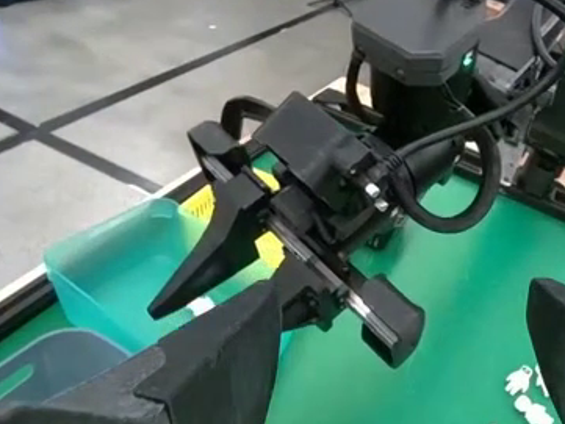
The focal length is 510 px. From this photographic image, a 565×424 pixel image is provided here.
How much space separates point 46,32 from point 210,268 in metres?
2.94

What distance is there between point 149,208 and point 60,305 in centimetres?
11.2

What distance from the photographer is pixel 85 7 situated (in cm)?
322.3

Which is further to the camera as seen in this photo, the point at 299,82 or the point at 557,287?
the point at 299,82

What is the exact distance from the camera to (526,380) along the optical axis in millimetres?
472

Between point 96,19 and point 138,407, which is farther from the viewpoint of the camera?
point 96,19

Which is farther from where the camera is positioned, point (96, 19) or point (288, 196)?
point (96, 19)

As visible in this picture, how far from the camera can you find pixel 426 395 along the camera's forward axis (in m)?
0.46

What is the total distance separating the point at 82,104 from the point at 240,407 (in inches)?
94.35

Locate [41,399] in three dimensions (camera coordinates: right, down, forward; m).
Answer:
(-0.172, 0.136, 0.392)

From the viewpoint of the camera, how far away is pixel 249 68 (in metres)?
2.94

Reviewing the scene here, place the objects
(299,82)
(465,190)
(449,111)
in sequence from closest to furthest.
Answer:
(449,111) < (465,190) < (299,82)

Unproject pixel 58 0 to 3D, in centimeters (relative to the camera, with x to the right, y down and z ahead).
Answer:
(-131.2, -125.9, 323.3)

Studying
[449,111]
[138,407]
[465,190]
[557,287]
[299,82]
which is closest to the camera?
[138,407]

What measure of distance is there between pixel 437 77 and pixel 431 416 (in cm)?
32.0

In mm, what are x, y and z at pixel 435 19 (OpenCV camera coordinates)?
(81, -101, 258)

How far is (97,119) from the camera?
2.21 m

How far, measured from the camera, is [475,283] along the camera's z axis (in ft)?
1.92

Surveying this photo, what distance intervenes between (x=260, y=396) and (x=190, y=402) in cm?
2.9

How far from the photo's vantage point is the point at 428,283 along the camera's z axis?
573 millimetres

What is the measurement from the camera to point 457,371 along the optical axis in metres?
0.48

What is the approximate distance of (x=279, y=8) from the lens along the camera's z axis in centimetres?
398.7

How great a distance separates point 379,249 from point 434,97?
351 millimetres
